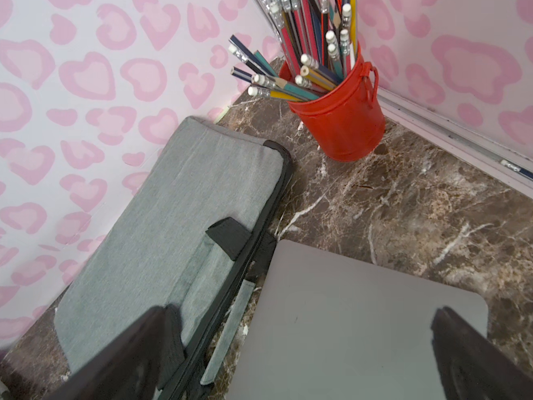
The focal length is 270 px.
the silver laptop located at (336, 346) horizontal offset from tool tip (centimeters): right 3.6
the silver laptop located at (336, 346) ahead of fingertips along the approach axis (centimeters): 9.5
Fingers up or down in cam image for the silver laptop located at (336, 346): down
